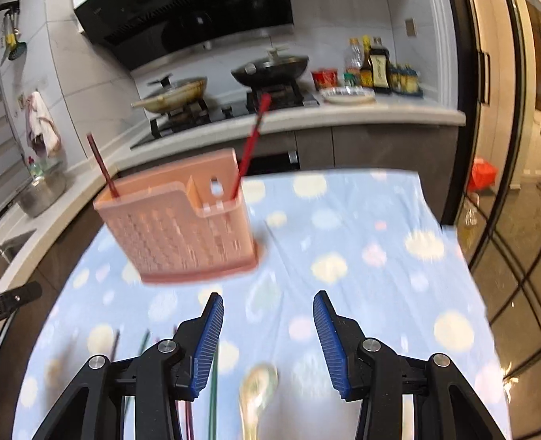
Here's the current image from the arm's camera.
Operator: From the camera's point of view, is the surface at (149, 288) more than 600 mm away?
Robot: no
Operator: Determine whether the pale ceramic spoon at (256, 400) or the surface at (180, 82) is closer to the camera.
Robot: the pale ceramic spoon at (256, 400)
Operator: 90 mm — is the green chopstick at (211, 408) closer than that to the camera?
Robot: no
